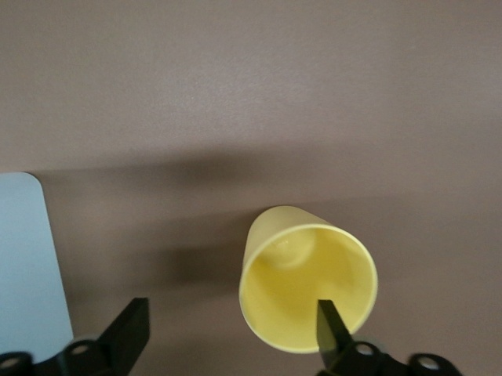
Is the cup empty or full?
The cup is empty.

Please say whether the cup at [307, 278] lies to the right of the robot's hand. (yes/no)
Yes.

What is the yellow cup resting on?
A plain brownish surface

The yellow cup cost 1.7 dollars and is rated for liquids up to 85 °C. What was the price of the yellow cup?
1.7 dollars

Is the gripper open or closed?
The gripper is open.

